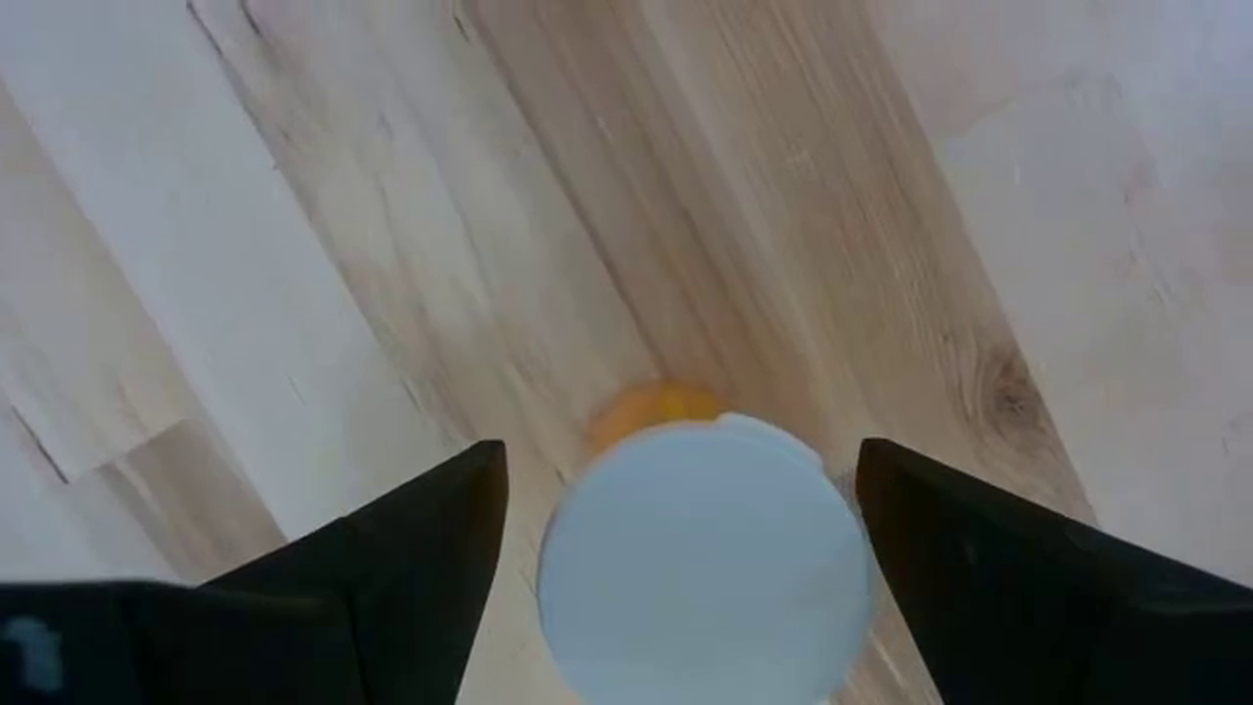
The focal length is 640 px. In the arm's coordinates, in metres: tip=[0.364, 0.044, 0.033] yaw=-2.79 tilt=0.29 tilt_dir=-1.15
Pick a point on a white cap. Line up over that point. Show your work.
White cap: at (707, 606)
Where the gripper would land: (689, 470)
Offset right in the image ≈ 0.001 m
Offset up in the image ≈ -0.012 m
Image right, in the arm's axes = (cos(yaw), sin(yaw)) = (cos(-2.79), sin(-2.79)) = (-0.939, -0.344)
Image up, in the arm's axes = (-sin(yaw), cos(yaw)) = (0.344, -0.939)
Move = offset right × image right + offset up × image up = 0.001 × (-0.939, -0.344) + (-0.012) × (0.344, -0.939) = (-0.005, 0.011) m
Target = tip + move = (0.364, 0.044) + (-0.005, 0.011) = (0.359, 0.055) m
Distance to move = √((-0.005)² + 0.011²) = 0.012 m
Lined up to begin with (within 0.02 m)? 0.012 < 0.02, so yes
